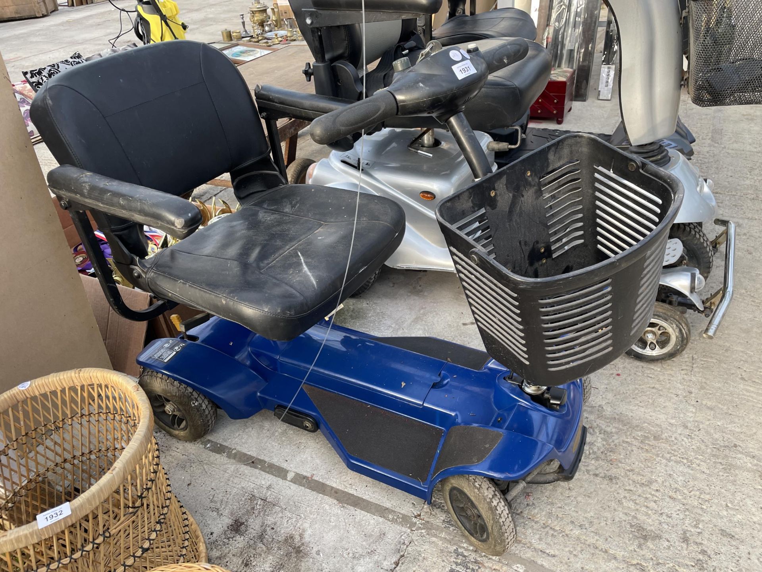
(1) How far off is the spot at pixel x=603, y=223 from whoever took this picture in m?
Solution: Roughly 1.42m.
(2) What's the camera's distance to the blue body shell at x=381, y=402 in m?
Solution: Roughly 1.57m.
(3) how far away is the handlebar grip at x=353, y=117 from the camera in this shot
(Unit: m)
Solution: Roughly 1.23m.
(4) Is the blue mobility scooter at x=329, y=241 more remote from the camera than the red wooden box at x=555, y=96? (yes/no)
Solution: No.
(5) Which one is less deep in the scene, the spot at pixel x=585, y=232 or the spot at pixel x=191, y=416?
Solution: The spot at pixel x=585, y=232.
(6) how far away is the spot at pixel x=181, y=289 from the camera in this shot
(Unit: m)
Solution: Roughly 1.45m.
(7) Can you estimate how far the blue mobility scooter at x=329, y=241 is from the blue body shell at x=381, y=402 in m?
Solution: Roughly 0.32m.
